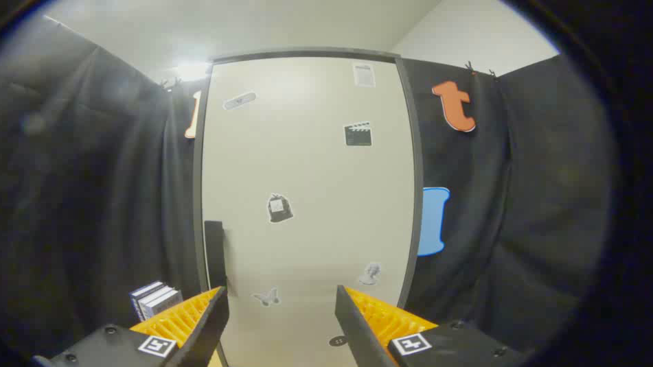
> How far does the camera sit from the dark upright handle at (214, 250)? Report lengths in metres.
0.313 m
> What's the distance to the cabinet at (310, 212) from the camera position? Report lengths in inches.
13.6 in
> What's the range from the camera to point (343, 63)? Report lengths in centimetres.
36.3 cm
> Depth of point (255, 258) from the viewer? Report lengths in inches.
13.1 in
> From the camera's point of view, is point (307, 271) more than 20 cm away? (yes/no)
yes
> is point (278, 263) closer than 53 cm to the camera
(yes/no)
yes
